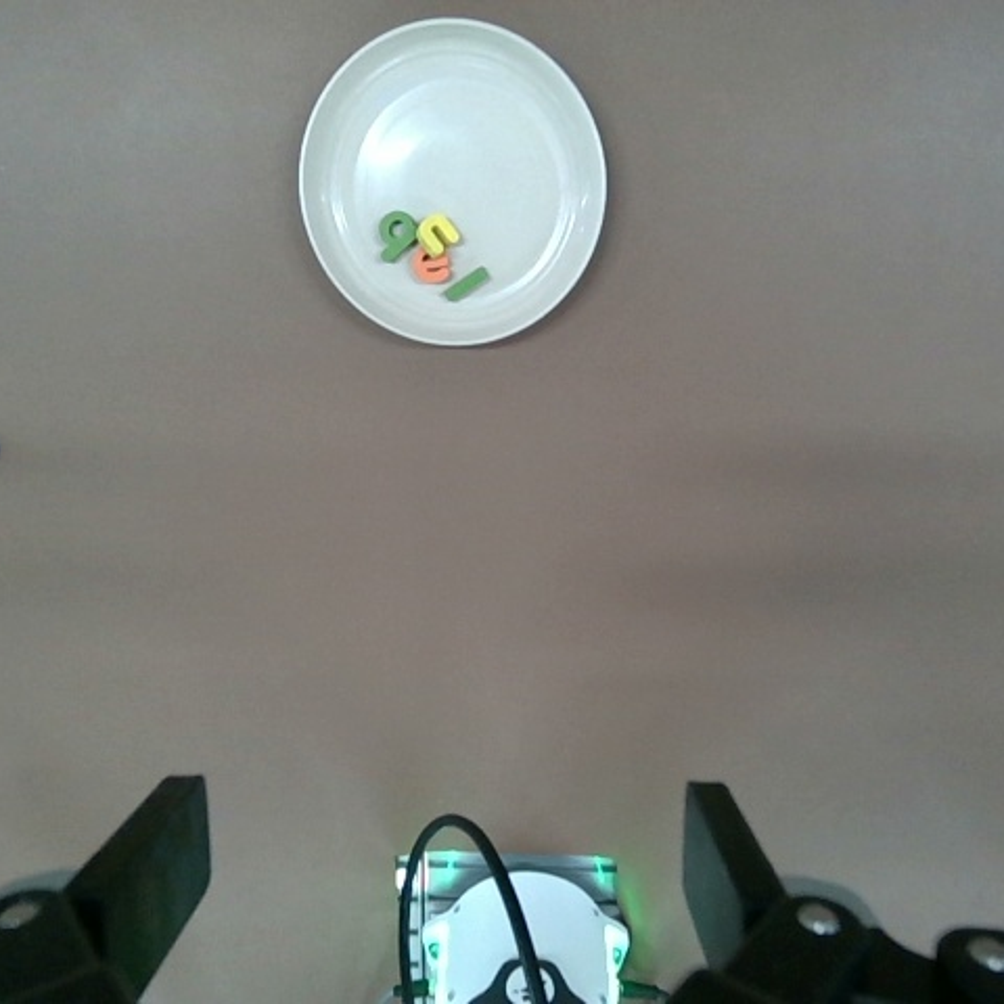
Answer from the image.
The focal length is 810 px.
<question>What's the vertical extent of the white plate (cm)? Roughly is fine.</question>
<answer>2</answer>
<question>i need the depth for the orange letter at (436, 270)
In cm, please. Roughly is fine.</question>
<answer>55</answer>
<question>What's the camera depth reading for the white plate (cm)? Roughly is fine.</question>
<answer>53</answer>
